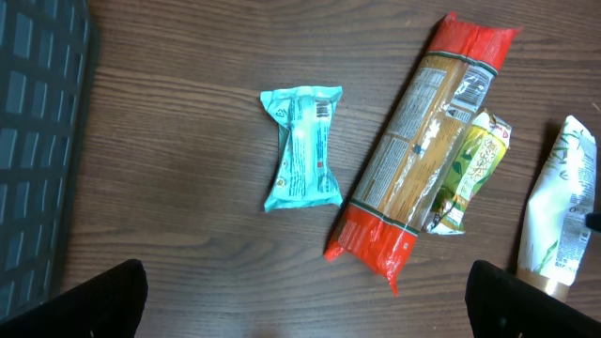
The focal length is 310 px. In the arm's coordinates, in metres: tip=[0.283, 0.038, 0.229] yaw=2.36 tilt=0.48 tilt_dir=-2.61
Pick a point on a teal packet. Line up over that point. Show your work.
Teal packet: pixel (301, 106)
Where the gripper would land: (272, 204)
Offset right in the image: about 0.027 m
Offset up in the image: about 0.097 m
Image right, in the arm's axes = (cos(yaw), sin(yaw)) = (cos(2.36), sin(2.36)) = (-0.710, 0.704)
Image up, in the arm's axes = (-sin(yaw), cos(yaw)) = (-0.704, -0.710)
Move = offset right * image right + offset up * image up = 0.027 * (-0.710, 0.704) + 0.097 * (-0.704, -0.710) = (-0.087, -0.050) m
New position = tip + move = (0.283, 0.038) + (-0.087, -0.050) = (0.196, -0.012) m
Distance to move = sqrt((-0.087)^2 + (-0.050)^2) = 0.100 m
Lined up already (within 0.02 m)? 0.100 >= 0.02, so no
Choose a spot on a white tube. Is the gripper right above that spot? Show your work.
White tube: pixel (556, 234)
Where the gripper would land: (272, 204)
Offset right in the image: about 0.305 m
Offset up in the image: about -0.032 m
Image right, in the arm's axes = (cos(yaw), sin(yaw)) = (cos(2.36), sin(2.36)) = (-0.710, 0.704)
Image up, in the arm's axes = (-sin(yaw), cos(yaw)) = (-0.704, -0.710)
Move = offset right * image right + offset up * image up = 0.305 * (-0.710, 0.704) + (-0.032) * (-0.704, -0.710) = (-0.194, 0.237) m
New position = tip + move = (0.283, 0.038) + (-0.194, 0.237) = (0.089, 0.275) m
Distance to move = sqrt((-0.194)^2 + 0.237^2) = 0.306 m
Lined up (within 0.02 m)? 0.306 >= 0.02, so no
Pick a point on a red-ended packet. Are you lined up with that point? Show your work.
Red-ended packet: pixel (387, 209)
Where the gripper would land: (272, 204)
Offset right in the image: about 0.111 m
Offset up in the image: about -0.004 m
Image right, in the arm's axes = (cos(yaw), sin(yaw)) = (cos(2.36), sin(2.36)) = (-0.710, 0.704)
Image up, in the arm's axes = (-sin(yaw), cos(yaw)) = (-0.704, -0.710)
Move = offset right * image right + offset up * image up = 0.111 * (-0.710, 0.704) + (-0.004) * (-0.704, -0.710) = (-0.076, 0.081) m
New position = tip + move = (0.283, 0.038) + (-0.076, 0.081) = (0.207, 0.119) m
Distance to move = sqrt((-0.076)^2 + 0.081^2) = 0.111 m
Lined up (within 0.02 m)? 0.111 >= 0.02, so no
